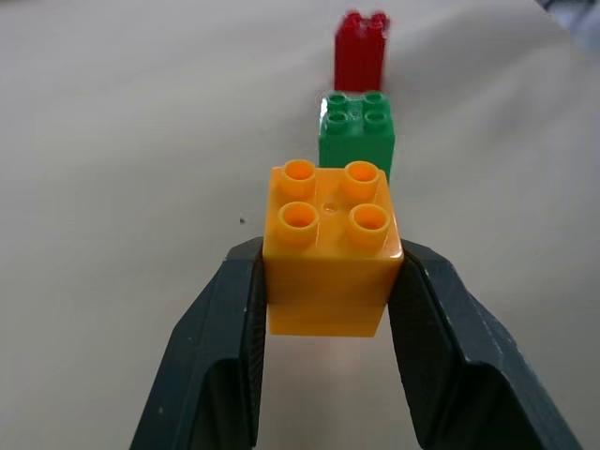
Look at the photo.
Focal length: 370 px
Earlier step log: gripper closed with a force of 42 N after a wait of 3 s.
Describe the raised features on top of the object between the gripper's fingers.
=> It has four round, hollow studs arranged two by two.
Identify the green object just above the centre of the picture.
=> It is a green toy building brick with studs on top.
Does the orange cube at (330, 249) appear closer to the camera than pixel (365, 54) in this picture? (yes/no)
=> Yes.
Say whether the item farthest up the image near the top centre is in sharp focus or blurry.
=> Slightly blurry.
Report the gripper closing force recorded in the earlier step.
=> The gripper closed with a force of 42 N.
